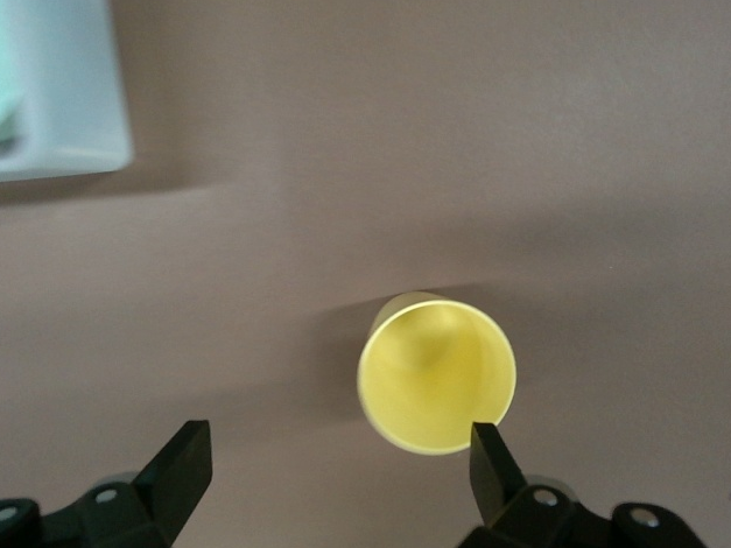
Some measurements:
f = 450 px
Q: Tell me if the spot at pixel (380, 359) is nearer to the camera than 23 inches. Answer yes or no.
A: Yes
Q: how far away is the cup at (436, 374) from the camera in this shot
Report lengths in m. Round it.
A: 0.29
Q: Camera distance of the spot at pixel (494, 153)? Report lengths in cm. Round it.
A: 28
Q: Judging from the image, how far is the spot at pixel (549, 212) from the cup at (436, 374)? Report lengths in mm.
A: 126
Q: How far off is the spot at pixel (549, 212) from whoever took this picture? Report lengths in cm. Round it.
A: 29
